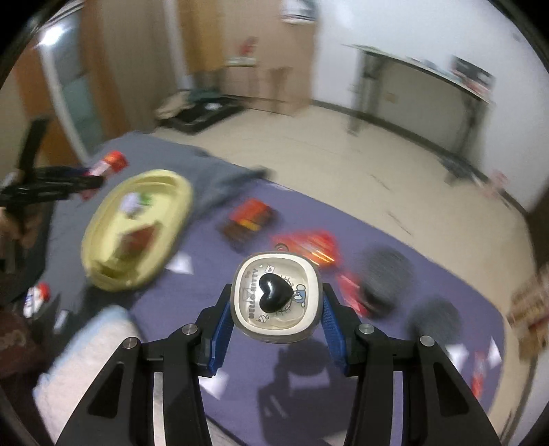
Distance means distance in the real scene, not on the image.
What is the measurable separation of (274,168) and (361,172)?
0.468 m

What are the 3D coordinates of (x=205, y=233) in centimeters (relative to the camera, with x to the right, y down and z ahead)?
(-11.2, -0.4, 35.4)

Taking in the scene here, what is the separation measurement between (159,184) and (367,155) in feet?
3.765

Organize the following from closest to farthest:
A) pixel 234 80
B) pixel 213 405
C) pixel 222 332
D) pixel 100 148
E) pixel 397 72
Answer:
pixel 222 332, pixel 213 405, pixel 100 148, pixel 397 72, pixel 234 80

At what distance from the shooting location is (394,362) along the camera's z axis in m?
0.061

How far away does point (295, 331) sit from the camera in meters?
0.093

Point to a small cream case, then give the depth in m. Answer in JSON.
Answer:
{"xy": [277, 297], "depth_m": 0.099}

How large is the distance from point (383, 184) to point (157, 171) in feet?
3.321

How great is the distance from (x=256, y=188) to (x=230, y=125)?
1.312m

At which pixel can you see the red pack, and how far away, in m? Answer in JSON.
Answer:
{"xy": [112, 161], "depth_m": 0.238}

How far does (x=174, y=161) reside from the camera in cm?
48.2

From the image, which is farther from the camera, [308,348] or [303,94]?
[303,94]

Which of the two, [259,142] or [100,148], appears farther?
[259,142]

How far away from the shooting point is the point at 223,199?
1.259ft

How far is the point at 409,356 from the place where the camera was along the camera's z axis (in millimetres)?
60

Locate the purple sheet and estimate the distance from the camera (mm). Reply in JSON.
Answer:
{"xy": [326, 394], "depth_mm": 199}

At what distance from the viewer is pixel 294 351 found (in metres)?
0.237

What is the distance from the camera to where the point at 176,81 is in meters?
1.423

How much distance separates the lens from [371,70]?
985mm

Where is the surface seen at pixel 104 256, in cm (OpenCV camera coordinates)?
(-32.9, 4.1, 32.8)
